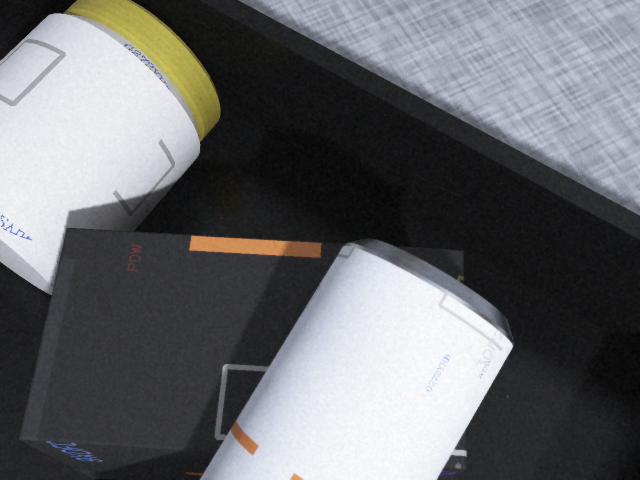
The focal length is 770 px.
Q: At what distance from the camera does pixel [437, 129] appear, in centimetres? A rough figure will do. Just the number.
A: 27
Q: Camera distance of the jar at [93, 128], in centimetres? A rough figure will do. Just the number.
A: 27
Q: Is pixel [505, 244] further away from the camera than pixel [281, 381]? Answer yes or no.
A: yes
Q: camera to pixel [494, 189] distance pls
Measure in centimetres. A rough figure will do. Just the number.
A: 28
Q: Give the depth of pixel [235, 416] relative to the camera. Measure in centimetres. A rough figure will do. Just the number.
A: 22
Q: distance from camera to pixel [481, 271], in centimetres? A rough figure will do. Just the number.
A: 33
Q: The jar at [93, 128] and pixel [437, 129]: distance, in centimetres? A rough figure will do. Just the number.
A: 12
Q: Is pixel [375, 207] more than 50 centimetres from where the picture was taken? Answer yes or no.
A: no
